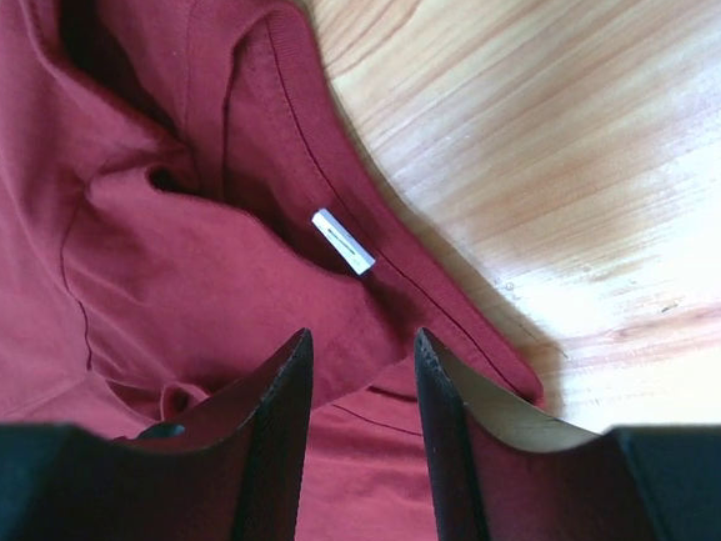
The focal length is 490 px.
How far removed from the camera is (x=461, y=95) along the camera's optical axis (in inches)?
5.57

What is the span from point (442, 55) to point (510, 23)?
0.02 m

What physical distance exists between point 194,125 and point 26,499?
0.560 ft

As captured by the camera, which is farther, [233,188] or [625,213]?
[233,188]

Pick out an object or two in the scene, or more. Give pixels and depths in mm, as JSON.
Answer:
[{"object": "white label", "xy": [345, 240], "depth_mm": 165}]

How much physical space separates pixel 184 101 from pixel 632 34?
0.15 m

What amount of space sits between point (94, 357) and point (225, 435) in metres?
0.26

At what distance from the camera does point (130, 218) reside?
0.693 ft

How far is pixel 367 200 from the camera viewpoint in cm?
16.6

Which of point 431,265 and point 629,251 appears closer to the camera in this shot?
point 629,251

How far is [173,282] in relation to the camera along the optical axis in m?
0.23

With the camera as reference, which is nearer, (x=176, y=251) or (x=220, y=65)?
(x=220, y=65)

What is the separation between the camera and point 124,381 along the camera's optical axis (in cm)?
28.4

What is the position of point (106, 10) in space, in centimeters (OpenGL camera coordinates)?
(-9.2, 9.5, -17.6)

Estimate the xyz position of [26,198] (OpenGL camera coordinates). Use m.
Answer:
(-0.148, 0.032, -0.215)

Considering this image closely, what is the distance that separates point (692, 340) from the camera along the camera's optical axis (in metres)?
0.14

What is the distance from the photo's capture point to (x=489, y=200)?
0.498 feet

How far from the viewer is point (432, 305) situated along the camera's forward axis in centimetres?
17.2
